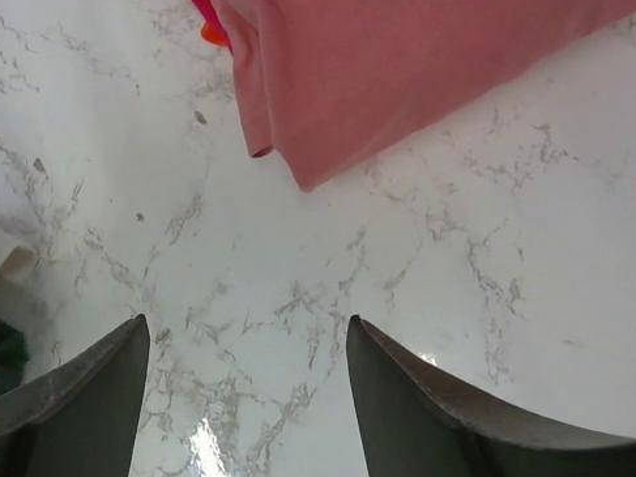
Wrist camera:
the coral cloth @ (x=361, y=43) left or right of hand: Right.
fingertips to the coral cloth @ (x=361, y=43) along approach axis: 14.5 cm.
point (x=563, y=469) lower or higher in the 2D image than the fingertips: Lower.
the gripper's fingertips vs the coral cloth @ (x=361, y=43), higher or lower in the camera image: Lower.
